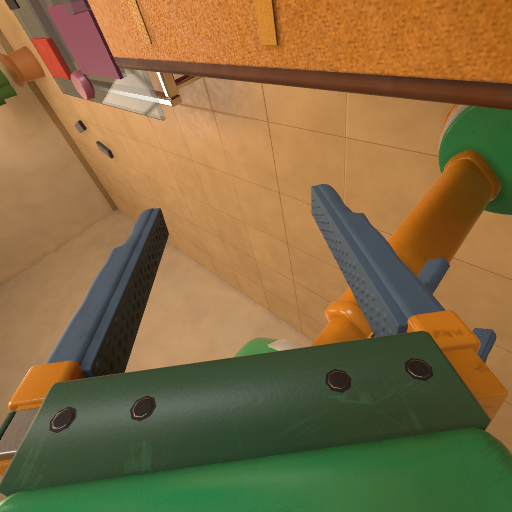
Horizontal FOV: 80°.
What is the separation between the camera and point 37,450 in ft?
0.17

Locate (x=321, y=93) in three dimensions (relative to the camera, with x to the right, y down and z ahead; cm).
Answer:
(27.1, -67.3, 125.0)

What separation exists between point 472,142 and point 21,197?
5426 mm

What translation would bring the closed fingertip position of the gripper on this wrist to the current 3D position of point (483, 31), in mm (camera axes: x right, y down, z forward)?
(208, -171, 97)

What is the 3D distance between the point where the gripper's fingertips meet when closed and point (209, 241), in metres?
3.20

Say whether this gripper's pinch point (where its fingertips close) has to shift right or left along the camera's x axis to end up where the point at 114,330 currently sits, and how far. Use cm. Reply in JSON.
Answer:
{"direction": "left", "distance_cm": 3.4}

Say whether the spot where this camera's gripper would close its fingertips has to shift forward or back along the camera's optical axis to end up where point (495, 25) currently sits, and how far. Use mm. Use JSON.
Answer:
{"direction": "forward", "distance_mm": 90}

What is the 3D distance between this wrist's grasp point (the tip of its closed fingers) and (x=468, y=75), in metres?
0.29

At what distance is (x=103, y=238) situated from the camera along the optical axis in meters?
5.00

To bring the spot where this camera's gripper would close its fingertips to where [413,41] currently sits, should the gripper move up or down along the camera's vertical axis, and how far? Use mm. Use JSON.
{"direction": "up", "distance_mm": 190}

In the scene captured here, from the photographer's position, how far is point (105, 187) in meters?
5.15

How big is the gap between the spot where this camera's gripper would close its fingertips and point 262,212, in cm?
202.5

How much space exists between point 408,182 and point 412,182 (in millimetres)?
16

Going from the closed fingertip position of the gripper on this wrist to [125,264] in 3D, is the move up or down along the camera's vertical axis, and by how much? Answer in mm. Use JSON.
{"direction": "down", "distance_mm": 28}

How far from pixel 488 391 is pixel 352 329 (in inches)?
20.71

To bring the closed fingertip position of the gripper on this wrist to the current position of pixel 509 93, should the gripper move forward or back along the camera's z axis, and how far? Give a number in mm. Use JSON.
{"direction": "forward", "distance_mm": 118}

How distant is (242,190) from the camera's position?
2165mm

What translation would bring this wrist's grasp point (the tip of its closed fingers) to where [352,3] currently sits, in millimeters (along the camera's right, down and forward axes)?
(111, -240, 151)

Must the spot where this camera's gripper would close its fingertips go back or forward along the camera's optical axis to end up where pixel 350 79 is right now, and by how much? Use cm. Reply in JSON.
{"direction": "forward", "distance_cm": 21.1}

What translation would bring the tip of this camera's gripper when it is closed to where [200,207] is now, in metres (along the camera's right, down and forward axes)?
(-0.521, -0.439, 2.719)
